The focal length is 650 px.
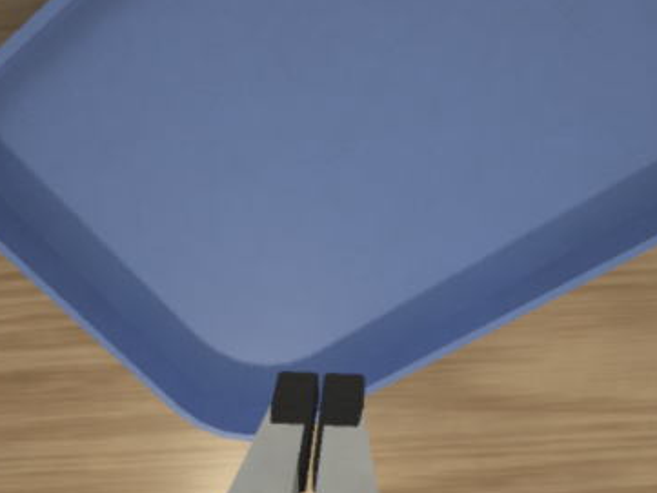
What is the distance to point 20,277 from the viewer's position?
0.297 m

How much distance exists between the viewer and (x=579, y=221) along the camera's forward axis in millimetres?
257

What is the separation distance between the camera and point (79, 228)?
279 mm

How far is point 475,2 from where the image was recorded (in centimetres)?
22.3

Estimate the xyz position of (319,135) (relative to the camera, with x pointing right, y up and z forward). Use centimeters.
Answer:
(-0.3, 4.2, 25.0)

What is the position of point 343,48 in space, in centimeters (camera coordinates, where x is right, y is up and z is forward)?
(0.5, 7.0, 23.4)

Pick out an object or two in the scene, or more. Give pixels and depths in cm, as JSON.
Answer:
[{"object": "tray", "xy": [361, 140], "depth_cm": 25.0}]

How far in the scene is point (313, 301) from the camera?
28.6 cm

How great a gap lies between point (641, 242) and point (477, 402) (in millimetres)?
113

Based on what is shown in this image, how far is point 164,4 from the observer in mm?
233

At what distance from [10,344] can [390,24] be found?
23.0 cm

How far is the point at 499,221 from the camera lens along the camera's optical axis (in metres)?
0.260

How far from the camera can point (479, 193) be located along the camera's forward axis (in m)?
0.255
